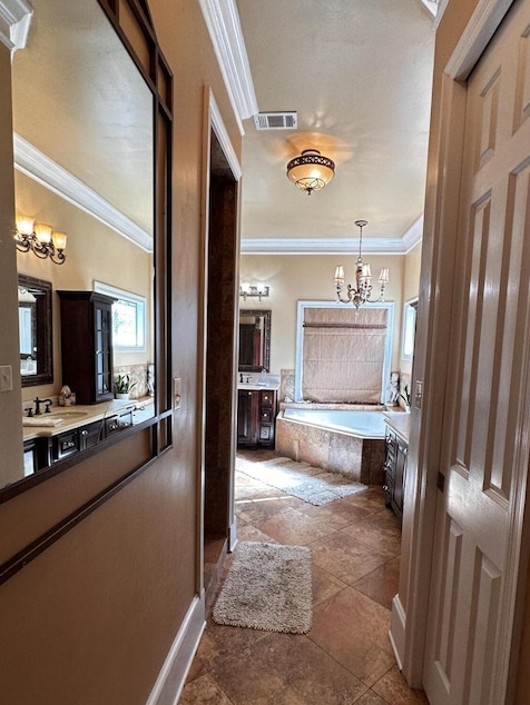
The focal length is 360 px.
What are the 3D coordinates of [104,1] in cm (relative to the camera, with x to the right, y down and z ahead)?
(-35, -75, 87)

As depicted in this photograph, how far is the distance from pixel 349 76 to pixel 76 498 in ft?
8.02

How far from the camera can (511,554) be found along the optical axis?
827 millimetres

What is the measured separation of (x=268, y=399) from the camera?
4.93m

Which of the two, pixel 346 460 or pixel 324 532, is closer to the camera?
pixel 324 532

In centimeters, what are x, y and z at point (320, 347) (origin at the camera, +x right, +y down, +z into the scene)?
(82, -4, 544)

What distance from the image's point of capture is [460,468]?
122cm

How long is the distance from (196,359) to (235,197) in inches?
48.7

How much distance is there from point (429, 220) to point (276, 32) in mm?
1234

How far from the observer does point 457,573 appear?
1.19 meters

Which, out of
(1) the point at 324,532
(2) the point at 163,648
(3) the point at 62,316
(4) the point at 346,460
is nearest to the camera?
(3) the point at 62,316

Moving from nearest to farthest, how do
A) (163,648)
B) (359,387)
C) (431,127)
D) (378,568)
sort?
(163,648) < (431,127) < (378,568) < (359,387)

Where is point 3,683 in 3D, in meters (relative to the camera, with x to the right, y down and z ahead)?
(-0.45, 0.57, 0.58)

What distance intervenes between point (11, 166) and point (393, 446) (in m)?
3.12

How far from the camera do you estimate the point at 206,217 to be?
1.72 m

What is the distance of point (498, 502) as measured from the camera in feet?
3.18

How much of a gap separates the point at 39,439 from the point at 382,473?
367 centimetres

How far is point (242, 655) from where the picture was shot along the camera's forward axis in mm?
1564

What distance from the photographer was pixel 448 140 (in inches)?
55.8

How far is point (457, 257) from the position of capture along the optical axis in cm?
138

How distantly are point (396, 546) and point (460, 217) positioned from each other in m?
2.25

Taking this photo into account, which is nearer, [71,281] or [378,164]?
[71,281]

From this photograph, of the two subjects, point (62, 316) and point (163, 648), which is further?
point (163, 648)
